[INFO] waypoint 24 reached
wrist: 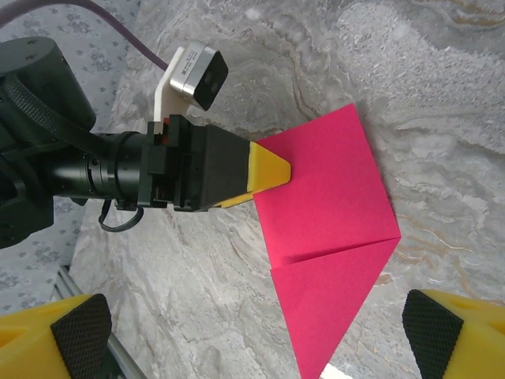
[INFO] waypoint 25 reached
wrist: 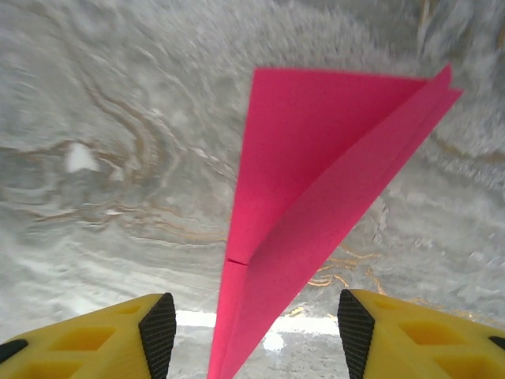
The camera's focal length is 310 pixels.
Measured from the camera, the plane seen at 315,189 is 15.0cm away.
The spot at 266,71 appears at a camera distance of 15.2cm.
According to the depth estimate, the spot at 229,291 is 16.7cm from the camera.
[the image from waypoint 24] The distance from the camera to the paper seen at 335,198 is 21.8cm.
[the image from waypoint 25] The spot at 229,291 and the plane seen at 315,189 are 7.2cm apart.
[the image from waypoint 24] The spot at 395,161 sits 20.6cm from the camera.
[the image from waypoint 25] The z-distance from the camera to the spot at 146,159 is 17.2cm.
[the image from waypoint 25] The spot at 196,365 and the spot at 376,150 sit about 15.4cm from each other.
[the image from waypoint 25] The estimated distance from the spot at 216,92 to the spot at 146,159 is 5.4cm.
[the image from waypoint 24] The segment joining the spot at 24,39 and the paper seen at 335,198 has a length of 24.1cm.
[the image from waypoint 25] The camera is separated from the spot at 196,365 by 17.8cm.
